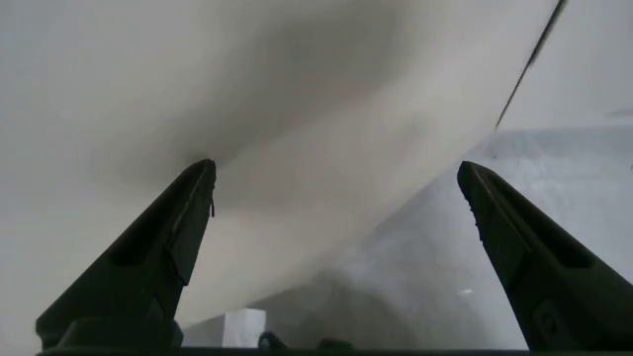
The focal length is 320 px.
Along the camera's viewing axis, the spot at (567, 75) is 31.3 cm out.
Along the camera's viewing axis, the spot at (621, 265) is 48.7 cm out.
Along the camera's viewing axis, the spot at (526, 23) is 23.7 cm out.
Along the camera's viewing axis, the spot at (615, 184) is 50.5 cm out.
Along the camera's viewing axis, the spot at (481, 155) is 58.8 cm out.
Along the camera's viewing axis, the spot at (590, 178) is 51.8 cm out.
